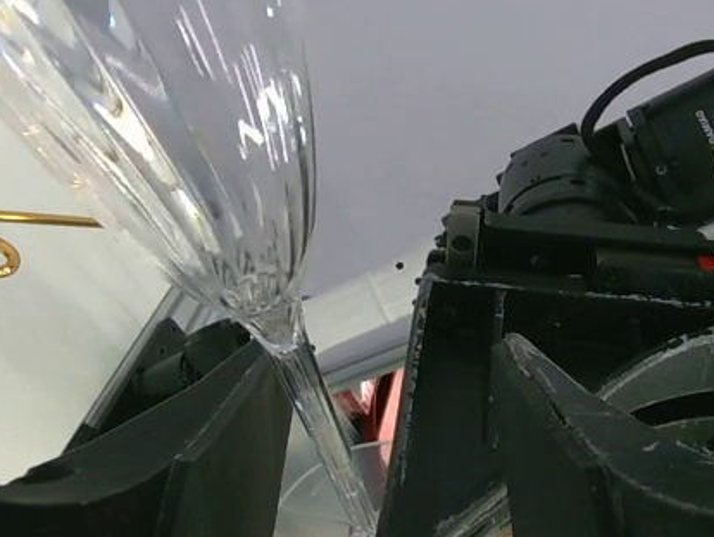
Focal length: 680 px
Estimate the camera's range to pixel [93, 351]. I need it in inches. 25.4 in
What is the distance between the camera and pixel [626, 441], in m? 0.085 m
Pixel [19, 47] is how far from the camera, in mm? 95 mm
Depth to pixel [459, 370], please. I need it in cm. 18.5 cm
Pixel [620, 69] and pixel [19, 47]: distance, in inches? 29.4 in
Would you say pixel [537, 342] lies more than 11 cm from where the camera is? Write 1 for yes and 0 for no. 1
